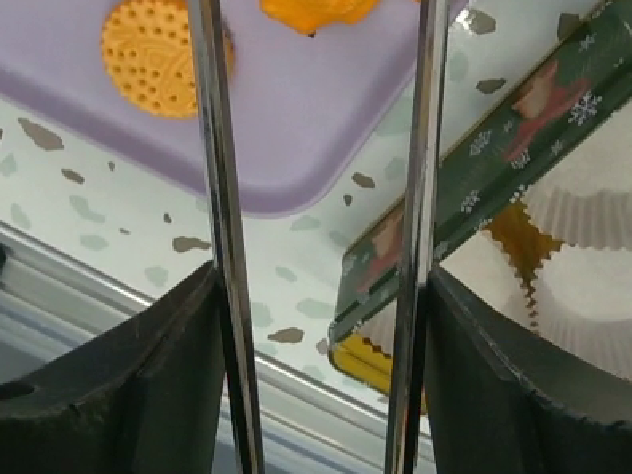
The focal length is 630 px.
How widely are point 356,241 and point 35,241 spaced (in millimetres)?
161

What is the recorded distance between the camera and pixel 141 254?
0.31 meters

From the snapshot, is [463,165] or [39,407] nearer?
[39,407]

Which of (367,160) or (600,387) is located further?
(367,160)

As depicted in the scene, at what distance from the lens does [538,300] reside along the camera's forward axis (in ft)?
0.82

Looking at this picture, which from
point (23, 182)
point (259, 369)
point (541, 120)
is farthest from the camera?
point (259, 369)

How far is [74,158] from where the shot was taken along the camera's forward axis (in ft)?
0.90

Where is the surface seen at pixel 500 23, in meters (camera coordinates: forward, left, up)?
(0.205, -0.062, 0.072)

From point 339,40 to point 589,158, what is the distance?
3.95 inches

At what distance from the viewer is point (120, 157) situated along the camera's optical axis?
252 millimetres

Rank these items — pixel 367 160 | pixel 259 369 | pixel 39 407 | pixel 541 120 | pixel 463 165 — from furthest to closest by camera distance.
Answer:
pixel 259 369 > pixel 367 160 > pixel 463 165 > pixel 541 120 > pixel 39 407

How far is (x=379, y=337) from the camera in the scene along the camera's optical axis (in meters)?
0.28

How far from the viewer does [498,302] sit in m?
0.27

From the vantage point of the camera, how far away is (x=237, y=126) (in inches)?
9.67

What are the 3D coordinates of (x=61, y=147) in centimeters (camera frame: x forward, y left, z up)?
(27.1, 11.0, 3.9)

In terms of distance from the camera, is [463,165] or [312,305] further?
[312,305]

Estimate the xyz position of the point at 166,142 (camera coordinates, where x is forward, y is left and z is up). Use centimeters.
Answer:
(25.7, 6.1, 3.9)

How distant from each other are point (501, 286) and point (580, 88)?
10.4 cm

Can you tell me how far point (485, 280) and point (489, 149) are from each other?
0.07 m

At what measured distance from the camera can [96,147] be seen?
268 millimetres

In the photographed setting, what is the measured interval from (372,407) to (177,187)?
0.17 metres

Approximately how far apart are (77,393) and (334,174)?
0.573ft

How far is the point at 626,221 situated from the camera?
223 millimetres
